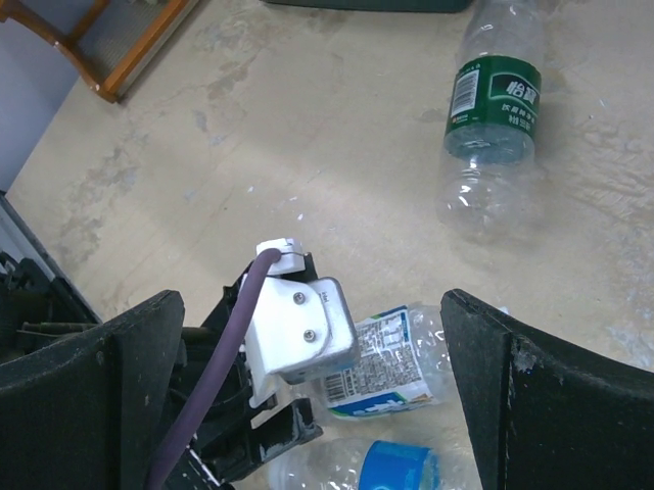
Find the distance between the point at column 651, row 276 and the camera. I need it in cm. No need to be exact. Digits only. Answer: 30
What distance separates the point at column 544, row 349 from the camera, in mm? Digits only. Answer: 91
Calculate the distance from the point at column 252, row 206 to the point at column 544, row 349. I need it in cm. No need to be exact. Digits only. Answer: 39
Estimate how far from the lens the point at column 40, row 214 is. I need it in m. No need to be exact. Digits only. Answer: 0.61
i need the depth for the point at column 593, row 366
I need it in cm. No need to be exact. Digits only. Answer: 8
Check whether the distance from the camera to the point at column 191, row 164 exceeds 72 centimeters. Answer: No
